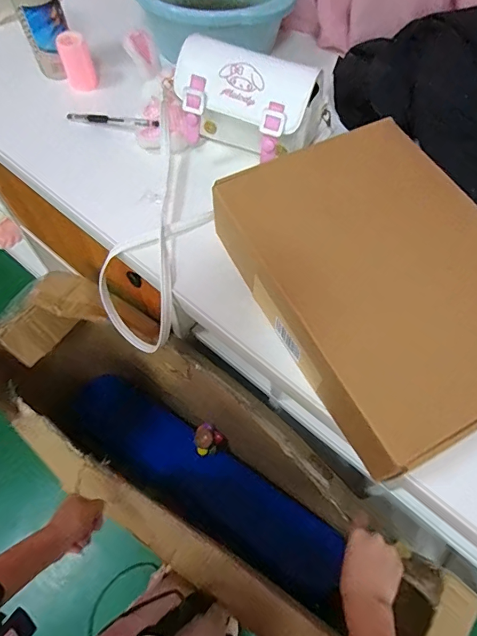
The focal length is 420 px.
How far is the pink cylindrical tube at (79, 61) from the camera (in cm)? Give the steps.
Edges: (66, 30), (87, 92)
Actual size ≈ 10.4 cm
Size in the image = √((87 − 66)² + (92 − 30)²) = 65 px
Distance = focal length × actual size / size in the image = 420 × 10.4 / 65 = 67.2 cm
